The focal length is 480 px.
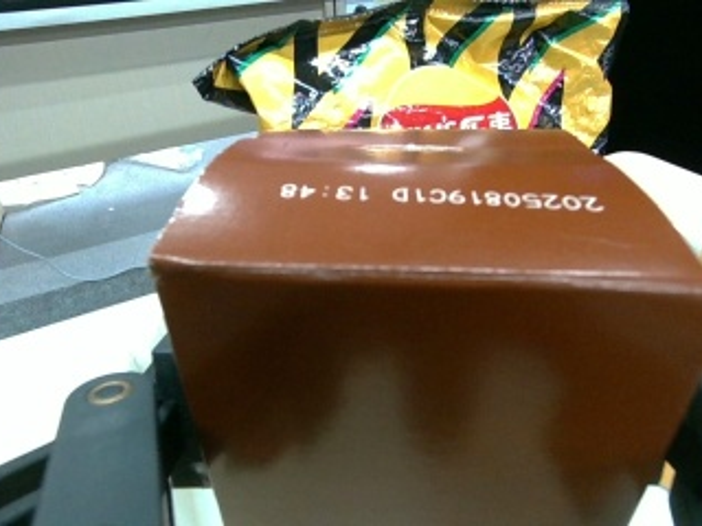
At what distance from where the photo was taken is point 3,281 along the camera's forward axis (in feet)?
4.629

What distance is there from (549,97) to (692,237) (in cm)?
28.6

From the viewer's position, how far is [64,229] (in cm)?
164.1

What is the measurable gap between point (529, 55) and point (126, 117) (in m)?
1.336

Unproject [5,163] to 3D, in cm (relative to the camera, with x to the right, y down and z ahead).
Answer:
(-88.3, -25.5, 123.0)

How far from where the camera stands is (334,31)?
17.7 centimetres

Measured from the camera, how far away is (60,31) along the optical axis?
1.137 metres

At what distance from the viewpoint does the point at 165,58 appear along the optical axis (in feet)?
4.136

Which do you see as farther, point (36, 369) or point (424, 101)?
point (36, 369)

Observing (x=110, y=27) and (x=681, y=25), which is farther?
(x=110, y=27)

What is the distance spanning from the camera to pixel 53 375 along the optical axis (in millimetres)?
306

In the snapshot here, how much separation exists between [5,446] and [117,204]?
5.515 feet

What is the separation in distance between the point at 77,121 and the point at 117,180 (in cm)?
71.3

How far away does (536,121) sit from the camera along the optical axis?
0.188 m

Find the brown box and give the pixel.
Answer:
[435,318]

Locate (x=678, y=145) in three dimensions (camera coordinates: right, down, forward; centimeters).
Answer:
(71.4, -25.5, 101.1)

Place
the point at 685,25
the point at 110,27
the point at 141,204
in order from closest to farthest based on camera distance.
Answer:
the point at 685,25
the point at 110,27
the point at 141,204

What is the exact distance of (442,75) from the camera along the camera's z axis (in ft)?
0.575
